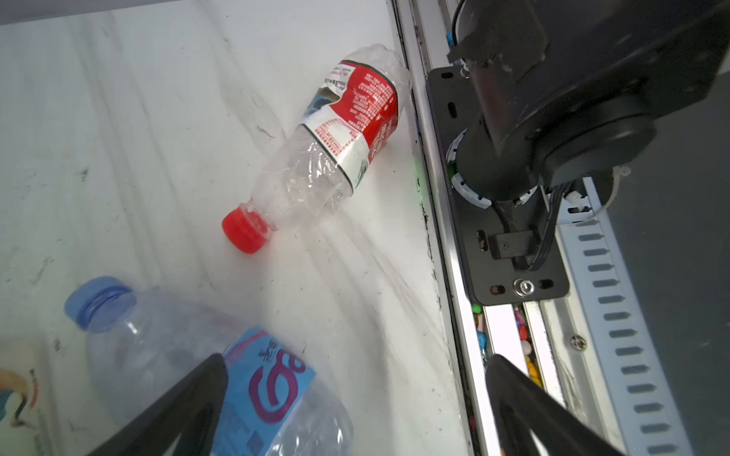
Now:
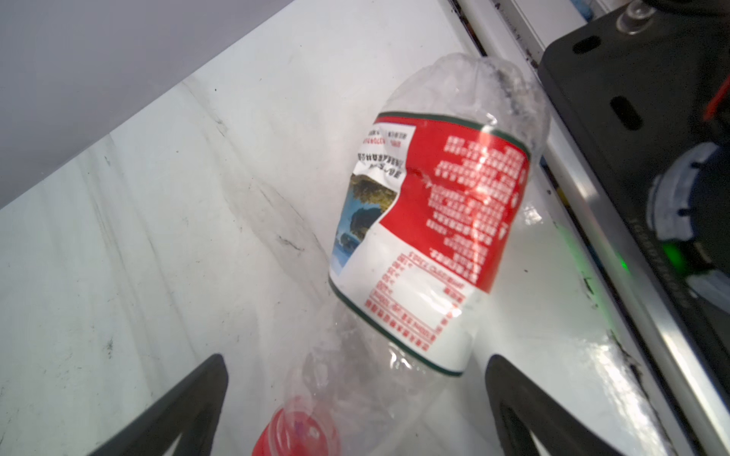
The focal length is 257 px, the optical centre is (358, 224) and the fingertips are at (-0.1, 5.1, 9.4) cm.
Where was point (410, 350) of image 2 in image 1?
[330, 154]
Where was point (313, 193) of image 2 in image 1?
[288, 106]
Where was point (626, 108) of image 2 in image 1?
[453, 108]
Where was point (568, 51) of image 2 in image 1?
[439, 75]
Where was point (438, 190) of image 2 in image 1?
[357, 95]
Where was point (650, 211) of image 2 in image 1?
[448, 152]
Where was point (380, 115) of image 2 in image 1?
[341, 61]
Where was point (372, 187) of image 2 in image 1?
[329, 93]
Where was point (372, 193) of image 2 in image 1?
[328, 94]
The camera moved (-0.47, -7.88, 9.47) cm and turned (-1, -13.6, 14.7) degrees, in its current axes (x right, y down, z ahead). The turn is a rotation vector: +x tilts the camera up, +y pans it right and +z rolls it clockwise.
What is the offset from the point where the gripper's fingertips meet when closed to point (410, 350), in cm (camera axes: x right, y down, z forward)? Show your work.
In image 1: (330, 154)
Lens distortion: small, but non-square pixels can throw off triangulation
Depth: about 7.5 cm
Right of the camera: about 1.5 cm
Down from the camera: about 3.5 cm
Offset = (right, down, depth) - fingertips = (1.5, 3.5, 7.5) - (-0.1, 5.1, 9.4) = (1.6, -1.6, -1.9) cm
Between the fingers? no
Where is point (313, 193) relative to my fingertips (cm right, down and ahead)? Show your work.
In image 1: (288, 106)
Lens distortion: small, but non-square pixels can throw off triangulation
Depth: about 16.0 cm
Right of the camera = (x - centre x) * depth / focal length = (313 - 358) * 16.0 / 257 = -2.8 cm
Down from the camera = (y - centre y) * depth / focal length = (193 - 224) * 16.0 / 257 = -1.9 cm
Offset = (right, down, depth) - fingertips = (-2.8, -1.9, 16.0) - (-0.1, 5.1, 9.4) = (-2.7, -7.0, 6.6) cm
Between the fingers? no
